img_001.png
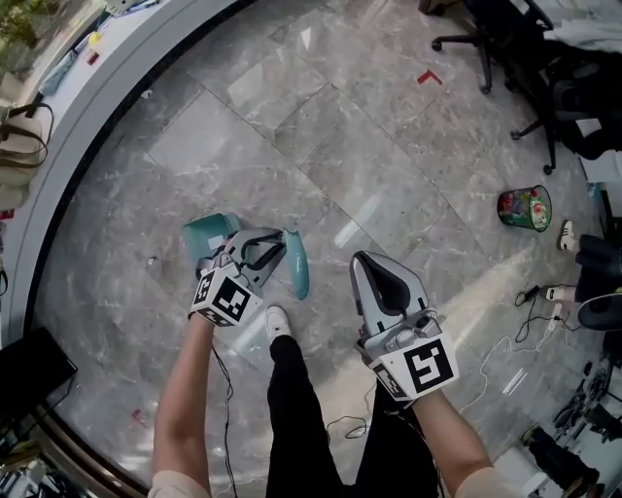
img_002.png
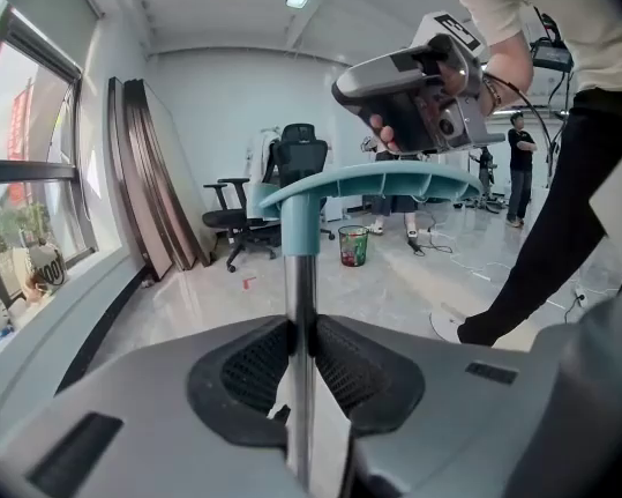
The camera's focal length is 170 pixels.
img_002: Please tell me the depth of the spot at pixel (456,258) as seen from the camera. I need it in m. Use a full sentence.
The estimated depth of the spot at pixel (456,258) from the camera is 1.32 m.
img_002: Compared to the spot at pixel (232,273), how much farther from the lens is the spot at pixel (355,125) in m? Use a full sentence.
From the camera, the spot at pixel (355,125) is more distant than the spot at pixel (232,273) by 1.33 m.
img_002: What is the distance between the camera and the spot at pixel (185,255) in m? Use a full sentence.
The distance between the lens and the spot at pixel (185,255) is 1.42 m.
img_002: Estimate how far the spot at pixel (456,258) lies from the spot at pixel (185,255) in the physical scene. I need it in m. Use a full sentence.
A string stretched from the spot at pixel (185,255) to the spot at pixel (456,258) would measure 2.48 m.
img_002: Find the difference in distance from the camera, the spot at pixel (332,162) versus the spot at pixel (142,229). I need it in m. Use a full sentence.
The distance from the camera to the spot at pixel (332,162) exceeds that to the spot at pixel (142,229) by 1.64 m.
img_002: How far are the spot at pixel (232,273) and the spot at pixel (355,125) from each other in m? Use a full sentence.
The distance from the spot at pixel (232,273) to the spot at pixel (355,125) is 3.21 m.
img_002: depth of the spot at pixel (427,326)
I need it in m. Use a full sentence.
The camera is separated from the spot at pixel (427,326) by 0.77 m.
